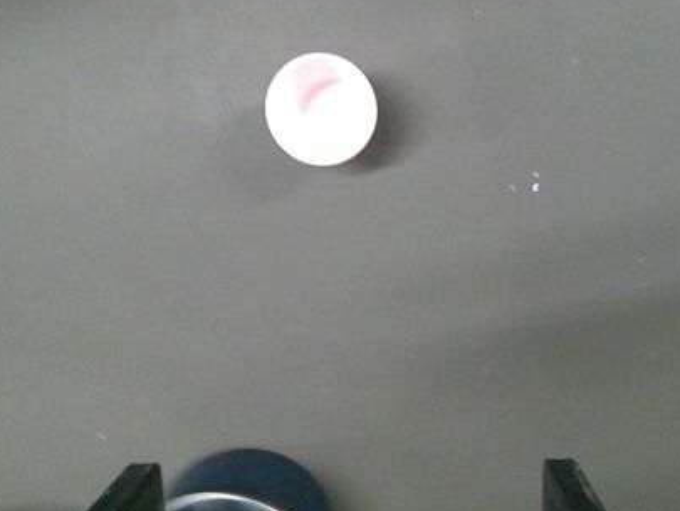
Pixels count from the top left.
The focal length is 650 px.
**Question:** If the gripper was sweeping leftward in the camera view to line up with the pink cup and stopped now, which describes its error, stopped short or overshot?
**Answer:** Stopped short.

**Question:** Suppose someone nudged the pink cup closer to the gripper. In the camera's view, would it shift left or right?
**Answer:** Right.

